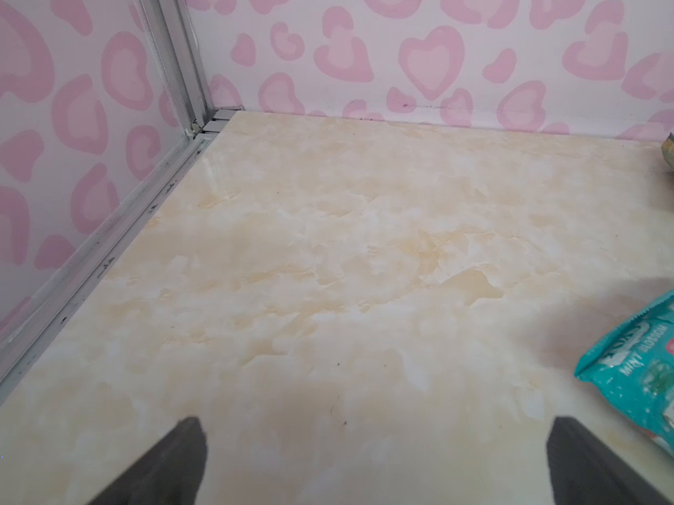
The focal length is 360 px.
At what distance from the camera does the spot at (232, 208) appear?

That's 12.8 inches.

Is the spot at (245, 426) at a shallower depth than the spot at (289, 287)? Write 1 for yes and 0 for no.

1

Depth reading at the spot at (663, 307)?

7.7 inches.

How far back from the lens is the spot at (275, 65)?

17.1 inches.

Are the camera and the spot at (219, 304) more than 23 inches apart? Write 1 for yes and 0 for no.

0

